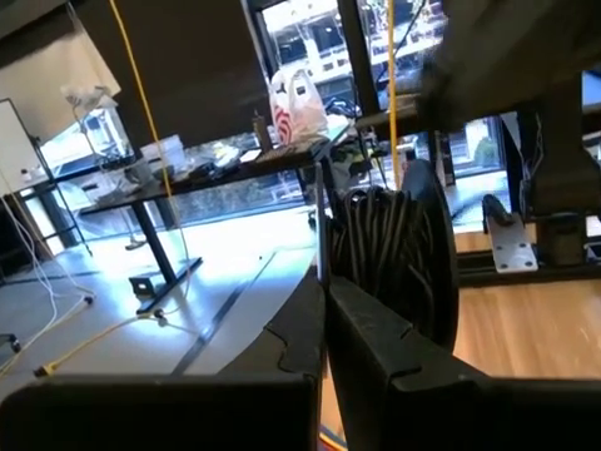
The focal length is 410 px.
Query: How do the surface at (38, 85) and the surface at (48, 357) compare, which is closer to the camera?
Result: The surface at (48, 357).
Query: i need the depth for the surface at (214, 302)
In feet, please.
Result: About 8.5 feet.
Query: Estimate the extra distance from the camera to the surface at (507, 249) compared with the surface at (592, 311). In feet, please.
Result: About 0.4 feet.
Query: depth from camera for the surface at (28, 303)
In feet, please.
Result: About 11.2 feet.
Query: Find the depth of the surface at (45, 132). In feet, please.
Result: About 12.1 feet.
